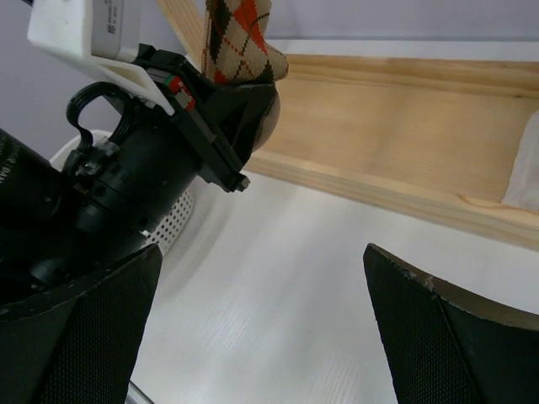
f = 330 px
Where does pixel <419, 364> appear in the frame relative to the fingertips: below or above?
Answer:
below
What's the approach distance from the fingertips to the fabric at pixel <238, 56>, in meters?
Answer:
0.150 meters
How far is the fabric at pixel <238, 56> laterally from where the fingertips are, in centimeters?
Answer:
1.8 centimeters to the left
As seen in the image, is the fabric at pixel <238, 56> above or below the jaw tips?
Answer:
above
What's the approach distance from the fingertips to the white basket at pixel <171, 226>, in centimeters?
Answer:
22.2 centimeters
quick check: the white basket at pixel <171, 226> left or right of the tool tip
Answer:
left
